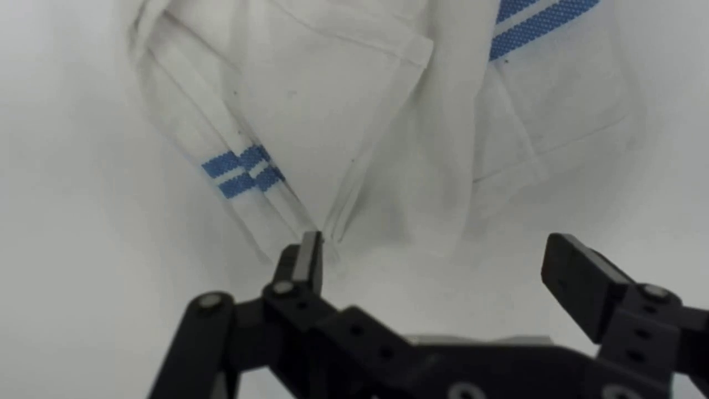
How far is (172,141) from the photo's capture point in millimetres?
222

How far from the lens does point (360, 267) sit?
25.5cm

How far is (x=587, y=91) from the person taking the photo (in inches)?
7.78

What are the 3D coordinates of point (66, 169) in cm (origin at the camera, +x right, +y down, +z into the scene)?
(-16.6, -1.8, 23.4)

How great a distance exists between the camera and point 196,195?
9.38 inches

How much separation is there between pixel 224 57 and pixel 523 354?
7.12 inches

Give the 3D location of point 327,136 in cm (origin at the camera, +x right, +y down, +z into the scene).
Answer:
(-1.3, -3.2, 19.7)

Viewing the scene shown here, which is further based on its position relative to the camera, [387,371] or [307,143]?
[307,143]

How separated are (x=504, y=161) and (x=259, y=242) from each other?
0.15 m

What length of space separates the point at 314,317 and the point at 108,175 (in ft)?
0.63

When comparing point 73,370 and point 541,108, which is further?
point 73,370

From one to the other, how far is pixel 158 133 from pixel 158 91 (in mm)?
24

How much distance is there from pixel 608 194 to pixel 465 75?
11.3 centimetres

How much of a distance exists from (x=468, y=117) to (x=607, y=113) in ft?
0.24

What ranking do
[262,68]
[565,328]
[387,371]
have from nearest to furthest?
[387,371] < [262,68] < [565,328]

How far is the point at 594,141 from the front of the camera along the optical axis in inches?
8.26

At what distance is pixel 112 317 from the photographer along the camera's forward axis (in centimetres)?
28.5

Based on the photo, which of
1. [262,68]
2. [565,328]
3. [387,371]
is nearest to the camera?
[387,371]

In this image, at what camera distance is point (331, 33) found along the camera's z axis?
18.2 cm

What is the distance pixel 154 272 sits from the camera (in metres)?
0.27

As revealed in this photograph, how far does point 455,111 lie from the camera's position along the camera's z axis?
19.1cm

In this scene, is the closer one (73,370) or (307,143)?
(307,143)

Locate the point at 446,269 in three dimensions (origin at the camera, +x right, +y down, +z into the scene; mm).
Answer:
(57, 43, 253)
